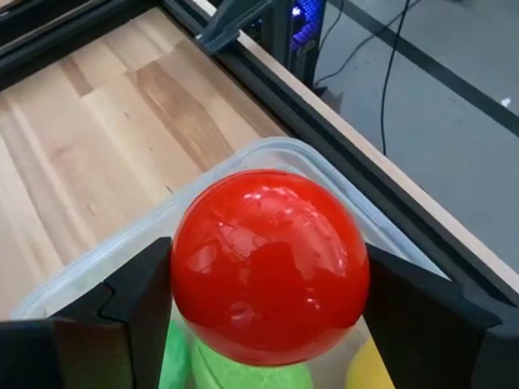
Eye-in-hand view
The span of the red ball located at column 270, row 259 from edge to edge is 1.9 in.
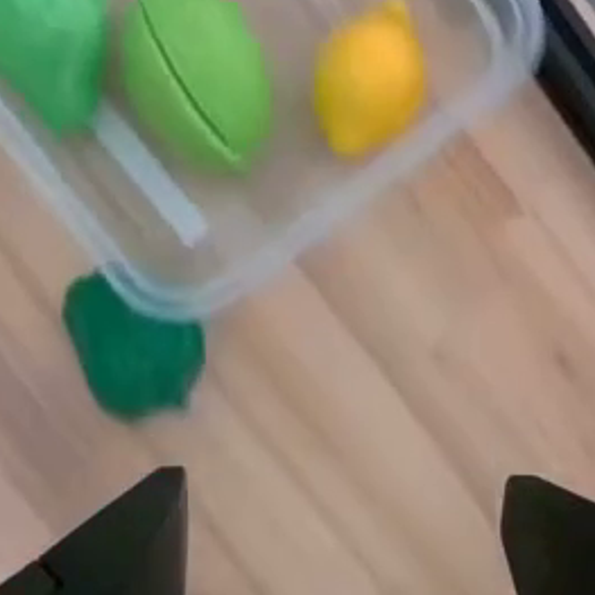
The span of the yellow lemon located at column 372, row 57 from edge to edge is 1.7 in.
